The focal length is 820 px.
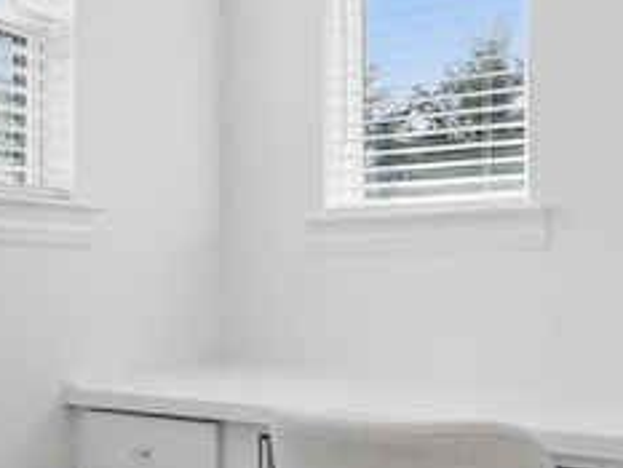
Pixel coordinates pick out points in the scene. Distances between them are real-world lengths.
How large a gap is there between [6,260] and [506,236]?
3.79ft

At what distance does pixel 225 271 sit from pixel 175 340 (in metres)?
0.29

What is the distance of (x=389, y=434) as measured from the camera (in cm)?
122

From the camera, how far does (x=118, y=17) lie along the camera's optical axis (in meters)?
2.17

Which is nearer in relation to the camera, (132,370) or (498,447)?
(498,447)

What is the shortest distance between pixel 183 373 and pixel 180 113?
28.5 inches

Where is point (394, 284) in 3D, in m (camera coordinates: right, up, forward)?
(0.23, -0.14, 2.17)

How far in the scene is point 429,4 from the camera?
221cm

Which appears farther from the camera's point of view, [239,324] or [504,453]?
[239,324]

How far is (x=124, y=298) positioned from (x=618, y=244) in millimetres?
1238

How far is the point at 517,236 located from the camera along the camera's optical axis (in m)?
1.97

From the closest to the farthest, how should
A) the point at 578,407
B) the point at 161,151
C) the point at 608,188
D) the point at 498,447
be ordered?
the point at 498,447
the point at 578,407
the point at 608,188
the point at 161,151

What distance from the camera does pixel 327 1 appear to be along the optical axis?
2326 mm

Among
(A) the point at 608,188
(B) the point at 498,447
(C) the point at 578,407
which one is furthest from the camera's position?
(A) the point at 608,188

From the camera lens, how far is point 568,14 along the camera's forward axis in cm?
194

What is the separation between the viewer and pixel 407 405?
5.60 feet

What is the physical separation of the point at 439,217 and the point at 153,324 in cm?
82

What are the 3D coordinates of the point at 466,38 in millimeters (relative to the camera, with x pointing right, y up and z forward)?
(416, 513, 2144)

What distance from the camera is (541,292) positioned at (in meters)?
1.94

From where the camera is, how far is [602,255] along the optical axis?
1.87 meters

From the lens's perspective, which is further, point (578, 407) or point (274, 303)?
point (274, 303)

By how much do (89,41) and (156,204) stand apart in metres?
0.45

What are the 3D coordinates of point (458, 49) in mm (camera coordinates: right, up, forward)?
(397, 487, 2157)
